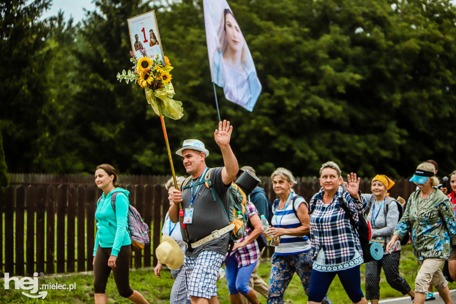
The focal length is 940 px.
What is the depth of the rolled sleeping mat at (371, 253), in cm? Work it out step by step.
Endpoints: (362, 253), (383, 249)
Physical size ≈ 22.8 cm
Apparent size = √((383 - 362)² + (253 - 249)²) = 21 px
Distance from the camera = focal length × physical size / apparent size = 940 × 22.8 / 21 = 1020.6 cm
